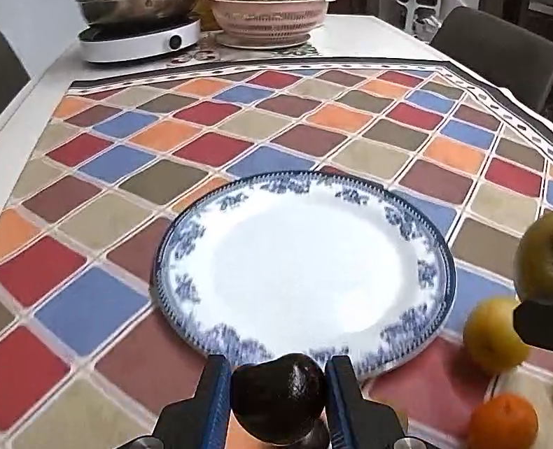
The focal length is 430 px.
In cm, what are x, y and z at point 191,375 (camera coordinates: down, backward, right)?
(9.1, -24.4, -5.2)

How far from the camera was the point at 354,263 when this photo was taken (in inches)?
12.56

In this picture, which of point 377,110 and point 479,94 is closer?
point 377,110

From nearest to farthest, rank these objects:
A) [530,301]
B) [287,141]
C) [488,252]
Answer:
[530,301]
[488,252]
[287,141]

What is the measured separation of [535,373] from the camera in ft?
0.783

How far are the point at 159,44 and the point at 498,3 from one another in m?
1.697

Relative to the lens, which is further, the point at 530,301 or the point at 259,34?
the point at 259,34

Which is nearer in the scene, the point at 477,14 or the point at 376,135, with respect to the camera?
the point at 376,135

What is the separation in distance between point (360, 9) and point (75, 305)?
8.078ft

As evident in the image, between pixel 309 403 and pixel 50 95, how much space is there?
72.7cm

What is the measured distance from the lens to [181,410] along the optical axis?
9.1cm

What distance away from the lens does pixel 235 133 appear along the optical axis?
1.637ft

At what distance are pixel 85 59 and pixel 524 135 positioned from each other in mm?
787

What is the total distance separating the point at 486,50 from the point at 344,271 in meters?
0.746

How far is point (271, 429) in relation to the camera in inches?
4.17

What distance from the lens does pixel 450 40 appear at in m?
0.885

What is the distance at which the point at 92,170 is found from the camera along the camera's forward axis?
0.437 metres

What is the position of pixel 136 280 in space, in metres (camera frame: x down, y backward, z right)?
(0.041, -0.307, -0.105)

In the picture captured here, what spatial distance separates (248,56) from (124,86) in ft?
0.779

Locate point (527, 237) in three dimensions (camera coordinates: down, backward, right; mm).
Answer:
(3, -151, 100)

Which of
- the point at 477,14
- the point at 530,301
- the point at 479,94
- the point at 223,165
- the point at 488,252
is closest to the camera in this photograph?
the point at 530,301

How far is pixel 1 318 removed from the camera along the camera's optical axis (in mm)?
273

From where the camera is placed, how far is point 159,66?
2.399ft
